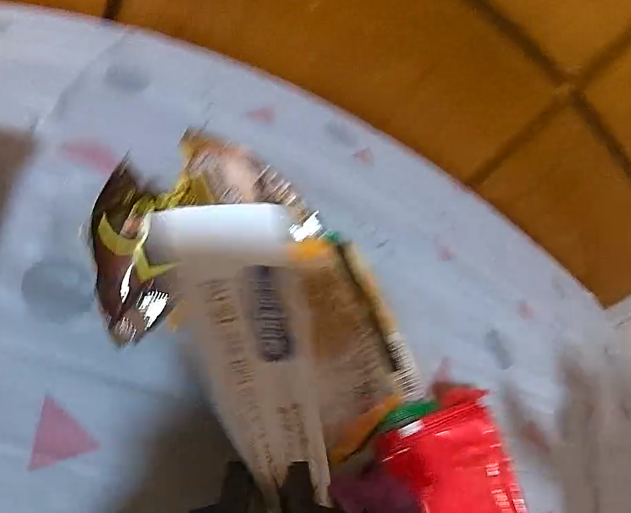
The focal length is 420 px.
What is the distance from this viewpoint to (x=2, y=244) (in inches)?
5.50

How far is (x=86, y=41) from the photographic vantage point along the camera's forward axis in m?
0.25

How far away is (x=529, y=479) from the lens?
234 mm

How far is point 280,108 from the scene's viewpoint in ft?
1.03

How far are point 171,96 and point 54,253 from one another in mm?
147

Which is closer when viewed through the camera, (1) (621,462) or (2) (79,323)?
(2) (79,323)

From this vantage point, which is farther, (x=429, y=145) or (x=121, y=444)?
(x=429, y=145)

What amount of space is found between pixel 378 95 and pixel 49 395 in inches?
14.14

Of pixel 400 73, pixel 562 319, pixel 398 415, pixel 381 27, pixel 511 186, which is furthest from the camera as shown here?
pixel 511 186

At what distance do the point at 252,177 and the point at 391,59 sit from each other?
0.23 metres

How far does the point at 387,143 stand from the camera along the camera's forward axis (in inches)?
14.88

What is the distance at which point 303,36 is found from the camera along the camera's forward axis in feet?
1.10

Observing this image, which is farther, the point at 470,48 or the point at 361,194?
the point at 470,48

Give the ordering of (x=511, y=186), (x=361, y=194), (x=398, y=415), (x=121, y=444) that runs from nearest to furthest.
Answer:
(x=121, y=444) < (x=398, y=415) < (x=361, y=194) < (x=511, y=186)

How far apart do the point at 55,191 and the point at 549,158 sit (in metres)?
0.45

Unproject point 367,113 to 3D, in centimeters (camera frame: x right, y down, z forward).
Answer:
(5.2, -14.0, 39.2)

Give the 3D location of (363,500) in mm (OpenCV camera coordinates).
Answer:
(19, 84, 131)

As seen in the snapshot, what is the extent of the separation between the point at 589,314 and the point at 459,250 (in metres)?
0.30

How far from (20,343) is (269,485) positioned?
10.3 centimetres

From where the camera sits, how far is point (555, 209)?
18.00 inches

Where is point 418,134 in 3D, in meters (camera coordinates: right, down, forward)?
(0.104, -0.126, 0.406)

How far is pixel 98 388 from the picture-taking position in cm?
13.1

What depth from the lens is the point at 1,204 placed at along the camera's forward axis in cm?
14.9
